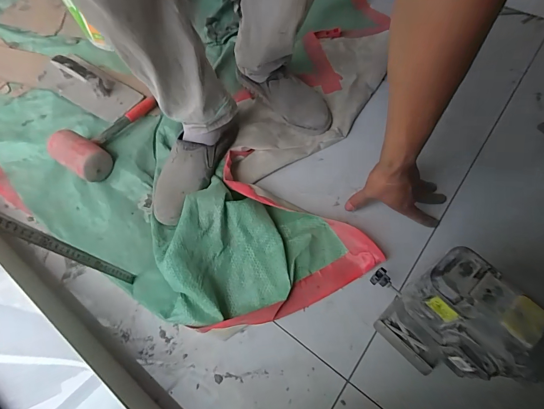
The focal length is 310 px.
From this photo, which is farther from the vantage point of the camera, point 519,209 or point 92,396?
point 519,209

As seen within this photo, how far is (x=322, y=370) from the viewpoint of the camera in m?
0.48

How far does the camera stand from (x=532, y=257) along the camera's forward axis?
0.86 metres

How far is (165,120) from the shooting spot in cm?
69.2

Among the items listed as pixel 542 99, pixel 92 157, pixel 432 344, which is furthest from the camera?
pixel 542 99

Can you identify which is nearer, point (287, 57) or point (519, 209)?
point (287, 57)

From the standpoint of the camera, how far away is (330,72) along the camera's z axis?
0.76m

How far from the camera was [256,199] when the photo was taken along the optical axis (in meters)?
0.56

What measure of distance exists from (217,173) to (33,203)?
377 millimetres

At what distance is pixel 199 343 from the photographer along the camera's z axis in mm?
507

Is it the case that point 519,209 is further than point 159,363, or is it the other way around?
point 519,209

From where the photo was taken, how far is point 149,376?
19.32 inches

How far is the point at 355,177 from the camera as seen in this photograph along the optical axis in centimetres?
70.2

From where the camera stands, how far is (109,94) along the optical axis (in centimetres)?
76.4

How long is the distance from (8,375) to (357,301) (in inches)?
20.58

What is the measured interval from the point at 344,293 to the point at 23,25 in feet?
3.88

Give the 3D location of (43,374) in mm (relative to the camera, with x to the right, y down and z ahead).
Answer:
(-330, 246, 452)

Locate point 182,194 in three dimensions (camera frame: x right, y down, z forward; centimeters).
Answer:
(-16.7, -1.8, 58.3)

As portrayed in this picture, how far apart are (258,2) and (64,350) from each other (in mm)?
610

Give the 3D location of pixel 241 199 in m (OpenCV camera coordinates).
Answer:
(-0.054, -0.009, 0.560)

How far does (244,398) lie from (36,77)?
35.55 inches

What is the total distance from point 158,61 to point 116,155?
0.988 feet

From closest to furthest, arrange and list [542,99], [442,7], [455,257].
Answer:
[442,7]
[455,257]
[542,99]
